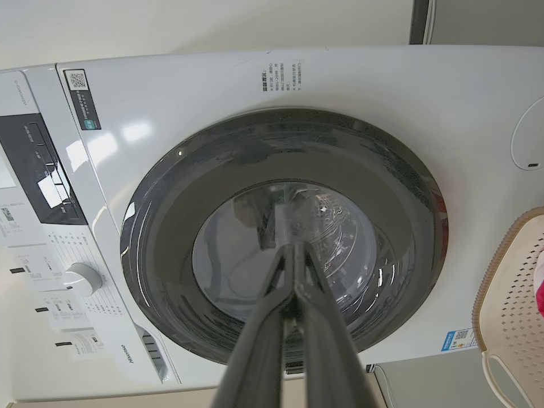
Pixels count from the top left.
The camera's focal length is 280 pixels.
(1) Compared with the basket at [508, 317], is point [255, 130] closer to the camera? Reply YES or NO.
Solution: YES.
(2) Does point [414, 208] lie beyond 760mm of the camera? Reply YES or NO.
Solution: NO.
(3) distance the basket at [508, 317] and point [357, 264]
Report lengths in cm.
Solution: About 27.8cm.
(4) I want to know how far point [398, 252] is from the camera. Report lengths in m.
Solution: About 0.407m.
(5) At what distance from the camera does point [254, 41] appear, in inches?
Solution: About 31.0in.
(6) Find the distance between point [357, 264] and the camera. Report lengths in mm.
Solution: About 443mm.
